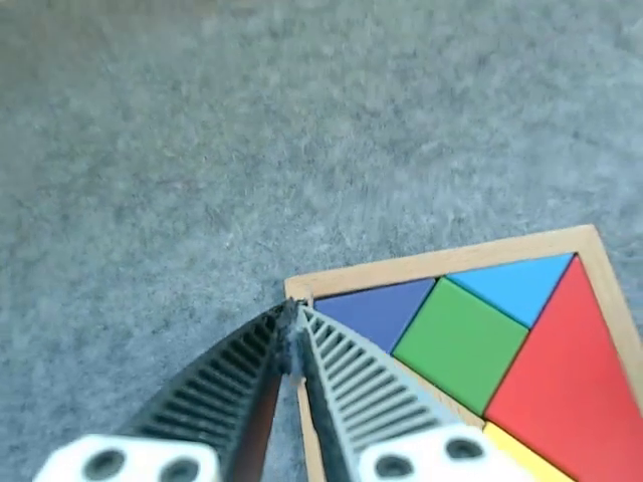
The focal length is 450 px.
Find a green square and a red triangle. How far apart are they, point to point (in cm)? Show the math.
Green square: pixel (461, 342), depth ≈ 16.2 cm
Red triangle: pixel (563, 373), depth ≈ 15.5 cm
Gap across the image ≈ 3.3 cm
Depth gap = 16.2 - 15.5 = 0.7 cm
Total distance = sqrt(gap across the image^2 + depth gap^2) = sqrt(3.3^2 + 0.7^2) = 3.4 cm
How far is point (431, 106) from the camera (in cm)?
21.3
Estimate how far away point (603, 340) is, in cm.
15.8
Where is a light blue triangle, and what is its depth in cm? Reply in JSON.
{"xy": [507, 284], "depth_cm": 16.9}
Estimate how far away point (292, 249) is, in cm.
19.5
